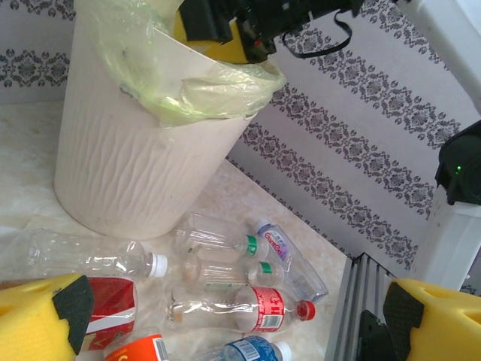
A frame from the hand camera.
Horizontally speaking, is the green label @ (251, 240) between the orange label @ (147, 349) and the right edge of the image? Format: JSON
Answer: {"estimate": "yes"}
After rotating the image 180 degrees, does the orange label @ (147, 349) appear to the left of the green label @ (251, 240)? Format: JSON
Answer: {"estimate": "no"}
